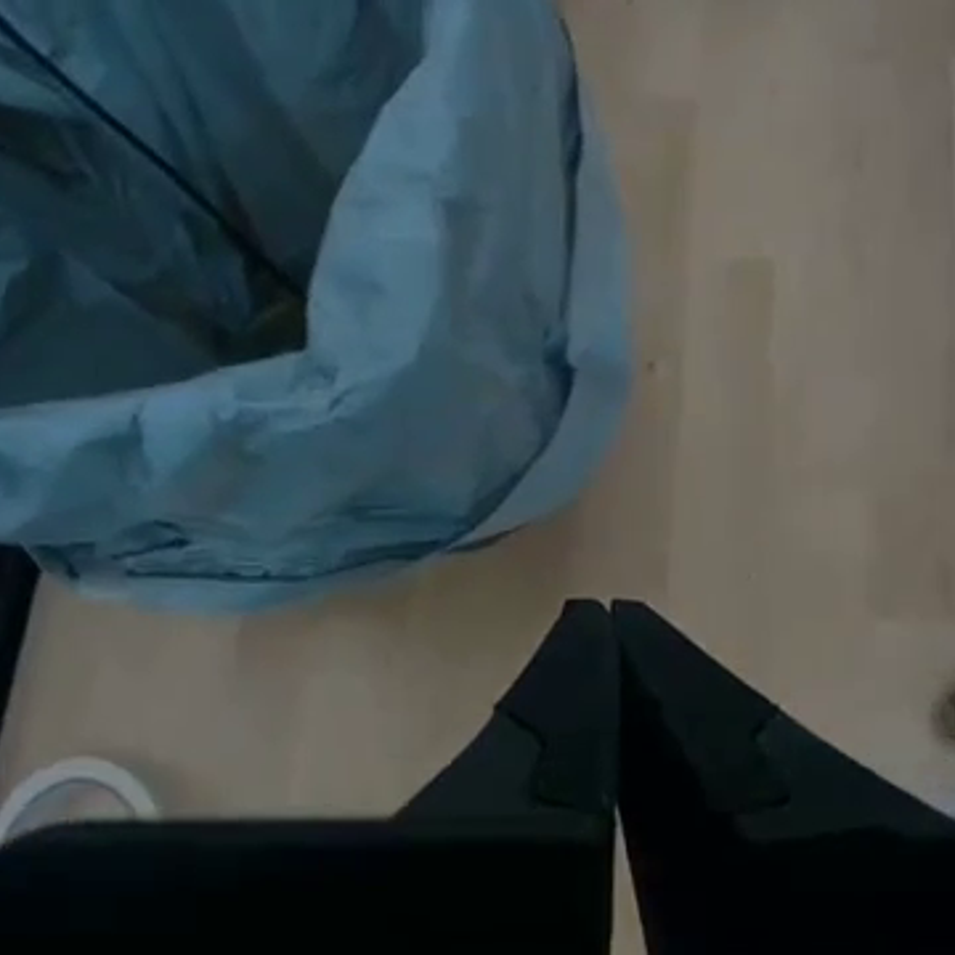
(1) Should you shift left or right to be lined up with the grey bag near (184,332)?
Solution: Measured against the claw, the grey bag near (184,332) lies left.
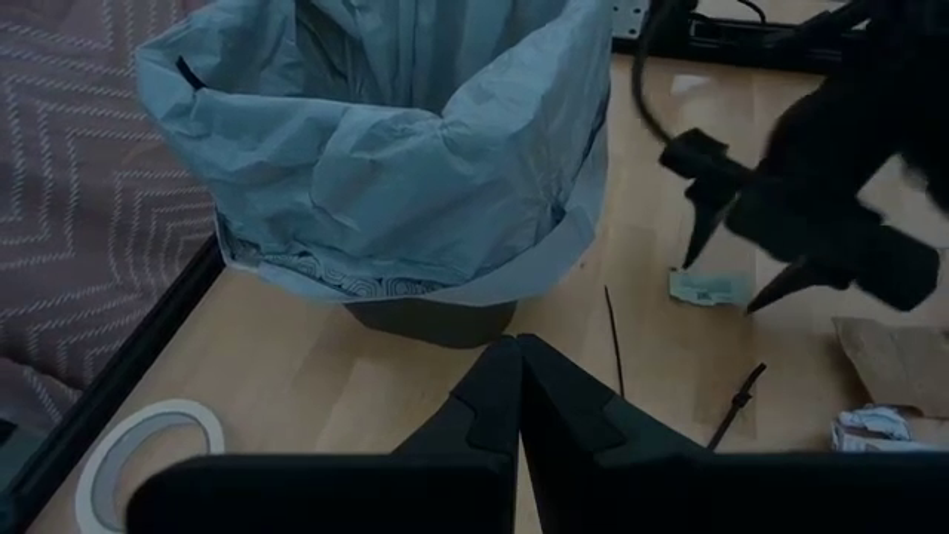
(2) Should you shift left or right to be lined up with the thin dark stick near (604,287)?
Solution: Measured against the claw, the thin dark stick near (604,287) lies right.
